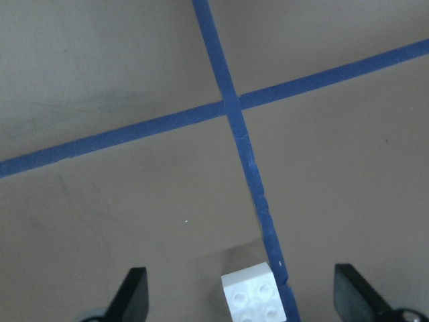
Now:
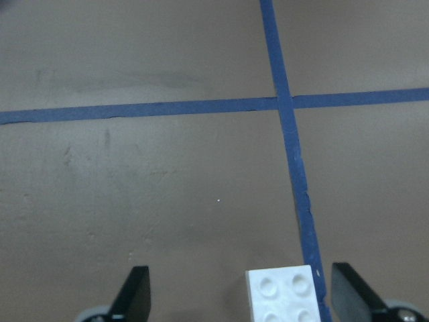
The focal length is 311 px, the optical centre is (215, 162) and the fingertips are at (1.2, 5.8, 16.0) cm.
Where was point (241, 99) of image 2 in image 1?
[188, 110]
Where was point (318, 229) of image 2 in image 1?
[277, 226]
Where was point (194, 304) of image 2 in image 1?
[183, 310]
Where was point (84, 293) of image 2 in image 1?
out of view
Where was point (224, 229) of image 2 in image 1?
[197, 245]
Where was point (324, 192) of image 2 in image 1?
[279, 192]
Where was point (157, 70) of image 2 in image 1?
[90, 93]
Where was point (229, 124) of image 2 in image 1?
[180, 141]
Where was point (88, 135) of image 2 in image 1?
[41, 184]
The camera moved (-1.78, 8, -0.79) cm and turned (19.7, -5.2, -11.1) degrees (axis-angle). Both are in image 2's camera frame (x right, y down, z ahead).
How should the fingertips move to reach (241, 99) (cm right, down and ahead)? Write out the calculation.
In image 1: (188, 110)
Lens distortion: small
With the camera's turn undone = (188, 110) rotated by (-19.7, 5.2, 11.1) degrees = (216, 216)
Parallax in y = 216 − 99 = 117 px
Pixels from centre = 216 − 162 = 54 px
Depth = (focal length × move down − pixels from centre × move ahead) ÷ parallax = (311 × 8 − 54 × (-0.79)) ÷ 117 = (2488 − (-42.66)) ÷ 117 = 2530.66 ÷ 117 = 21.6 cm
Right of the camera = (x − centre x) × depth ÷ focal length = (241 − 215) × 21.6 ÷ 311 = 1.8 cm
Down from the camera = (y − centre y) × depth ÷ focal length = (99 − 162) × 21.6 ÷ 311 = -4.4 cm
From the fingertips = (right, down, depth) − fingertips = (1.8, -4.4, 21.6) − (1.2, 5.8, 16.0) = (0.6, -10.2, 5.6) cm
Between the fingers? no
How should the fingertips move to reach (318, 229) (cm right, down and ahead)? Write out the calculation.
In image 1: (277, 226)
Lens distortion: small
With the camera's turn undone = (277, 226) rotated by (-19.7, 5.2, 11.1) degrees = (292, 371)
Parallax in y = 371 − 229 = 142 px
Pixels from centre = 371 − 162 = 209 px
Depth = (focal length × move down − pixels from centre × move ahead) ÷ parallax = (311 × 8 − 209 × (-0.79)) ÷ 142 = (2488 − (-165.11)) ÷ 142 = 2653.11 ÷ 142 = 18.7 cm
Right of the camera = (x − centre x) × depth ÷ focal length = (318 − 215) × 18.7 ÷ 311 = 6.2 cm
Down from the camera = (y − centre y) × depth ÷ focal length = (229 − 162) × 18.7 ÷ 311 = 4.0 cm
From the fingertips = (right, down, depth) − fingertips = (6.2, 4.0, 18.7) − (1.2, 5.8, 16.0) = (5.0, -1.8, 2.7) cm
Between the fingers? no
